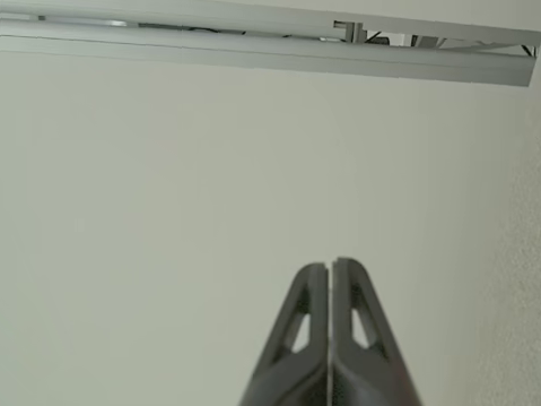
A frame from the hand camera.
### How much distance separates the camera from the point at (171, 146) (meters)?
0.772 meters

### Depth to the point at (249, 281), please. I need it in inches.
33.9 inches

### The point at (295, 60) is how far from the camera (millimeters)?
701 millimeters

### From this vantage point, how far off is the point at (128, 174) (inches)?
31.4 inches

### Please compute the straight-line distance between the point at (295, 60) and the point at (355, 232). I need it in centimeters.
25.7 centimeters

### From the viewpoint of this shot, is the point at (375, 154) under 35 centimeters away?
No

